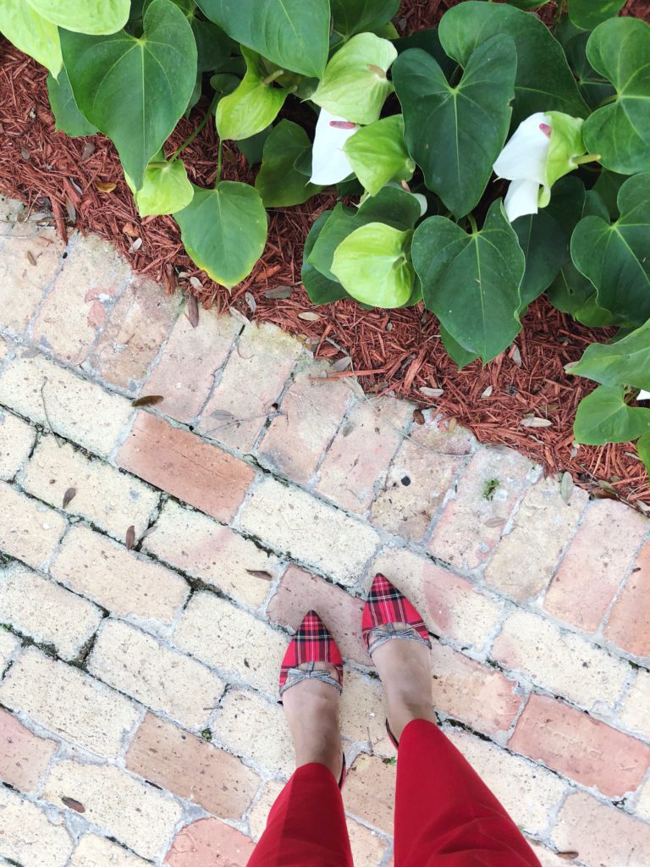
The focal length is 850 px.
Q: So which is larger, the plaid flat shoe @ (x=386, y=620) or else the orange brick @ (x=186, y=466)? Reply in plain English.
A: That's the plaid flat shoe.
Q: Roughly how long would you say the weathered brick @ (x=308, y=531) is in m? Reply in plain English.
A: Maybe 0.21 m.
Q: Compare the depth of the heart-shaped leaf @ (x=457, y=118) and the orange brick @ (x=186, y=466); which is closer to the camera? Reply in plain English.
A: The heart-shaped leaf is in front.
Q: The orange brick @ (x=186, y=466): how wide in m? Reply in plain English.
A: About 0.10 m, judging by the image.
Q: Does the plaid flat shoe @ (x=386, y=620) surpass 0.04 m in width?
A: Yes
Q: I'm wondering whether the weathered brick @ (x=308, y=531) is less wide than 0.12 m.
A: Yes
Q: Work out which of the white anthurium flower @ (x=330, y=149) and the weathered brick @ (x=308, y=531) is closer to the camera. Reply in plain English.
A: That would be the white anthurium flower.
